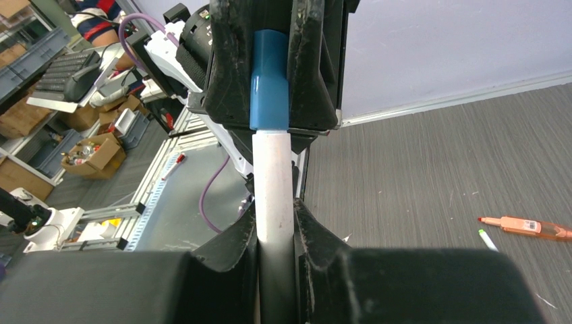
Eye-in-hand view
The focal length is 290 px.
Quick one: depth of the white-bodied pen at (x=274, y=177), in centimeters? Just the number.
9.3
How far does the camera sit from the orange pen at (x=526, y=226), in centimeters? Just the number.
44.4
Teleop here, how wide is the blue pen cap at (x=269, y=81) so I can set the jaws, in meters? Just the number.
0.013
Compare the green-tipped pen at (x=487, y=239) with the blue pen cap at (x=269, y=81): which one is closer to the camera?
blue pen cap
